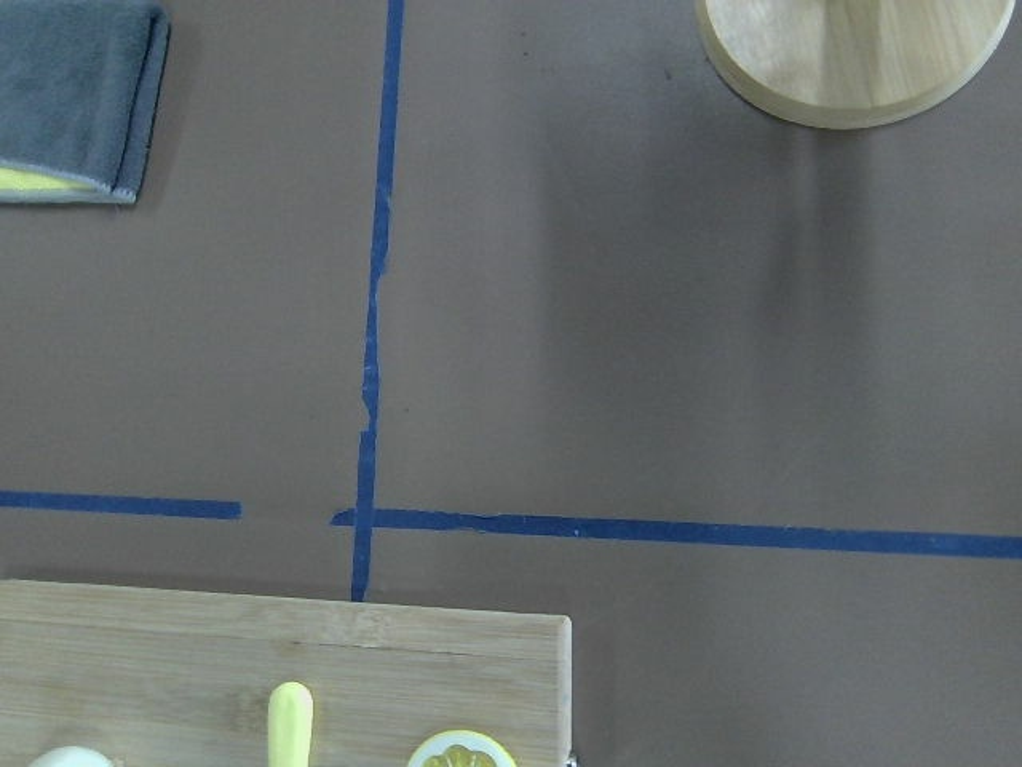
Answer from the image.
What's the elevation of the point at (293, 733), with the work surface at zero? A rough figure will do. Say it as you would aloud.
Twenty-seven millimetres
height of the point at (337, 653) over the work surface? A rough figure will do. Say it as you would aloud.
Seventeen millimetres
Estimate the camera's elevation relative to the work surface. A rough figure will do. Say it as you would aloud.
Three hundred seventy-four millimetres
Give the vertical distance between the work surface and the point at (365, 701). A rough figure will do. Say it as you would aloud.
Seventeen millimetres
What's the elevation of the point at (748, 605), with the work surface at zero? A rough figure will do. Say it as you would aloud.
Zero millimetres
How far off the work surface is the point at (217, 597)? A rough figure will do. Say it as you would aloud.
Sixteen millimetres
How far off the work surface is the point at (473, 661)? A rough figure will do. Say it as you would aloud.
Sixteen millimetres
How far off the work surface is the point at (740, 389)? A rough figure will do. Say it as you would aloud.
Zero millimetres
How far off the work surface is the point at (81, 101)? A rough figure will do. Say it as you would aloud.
Sixteen millimetres
